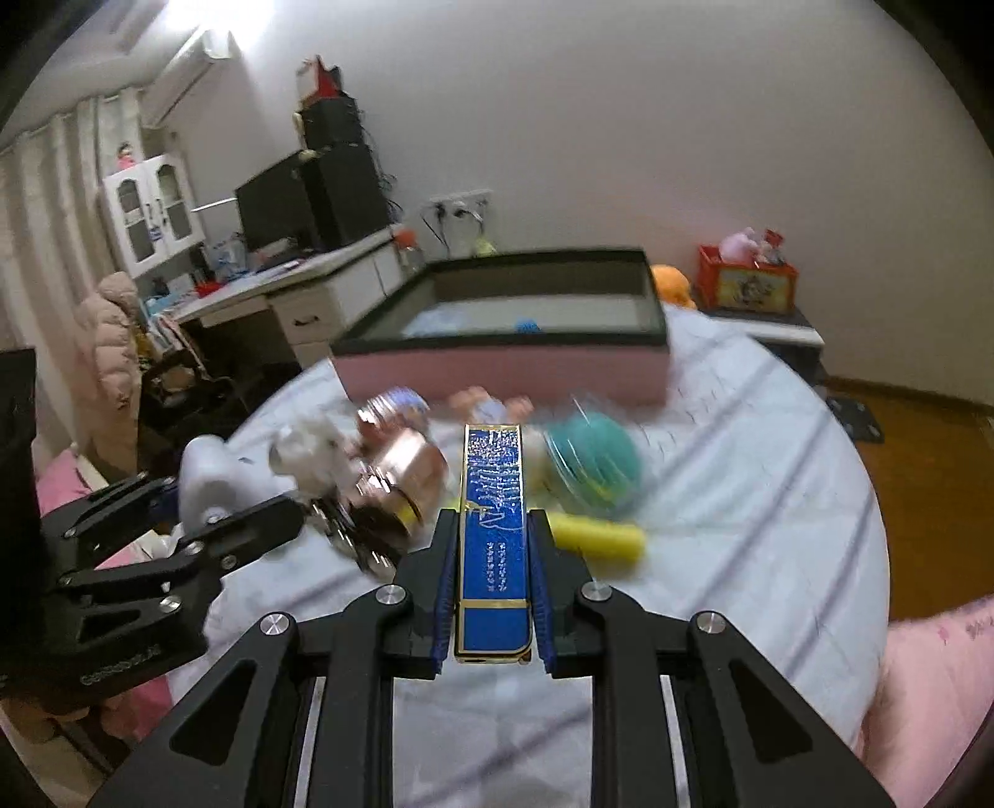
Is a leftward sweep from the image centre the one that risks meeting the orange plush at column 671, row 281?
No.

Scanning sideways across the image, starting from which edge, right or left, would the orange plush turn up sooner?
Right.

